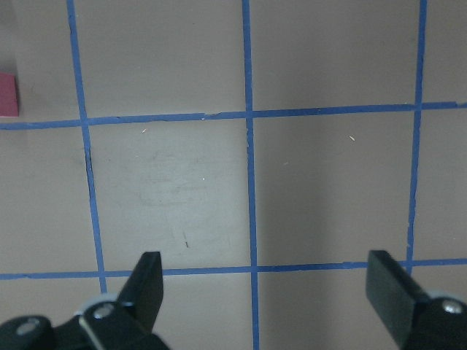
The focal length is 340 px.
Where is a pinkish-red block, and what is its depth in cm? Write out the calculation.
Pixel: (9, 102)
Edges: (9, 74), (9, 117)
Apparent size = 117 − 74 = 43 px
Physical size ≈ 5.9 cm
Distance from the camera = focal length × physical size ÷ apparent size = 340 × 5.9 ÷ 43 = 46.7 cm
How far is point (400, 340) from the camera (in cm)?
10.5
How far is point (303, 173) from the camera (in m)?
0.502
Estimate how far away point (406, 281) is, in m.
0.115
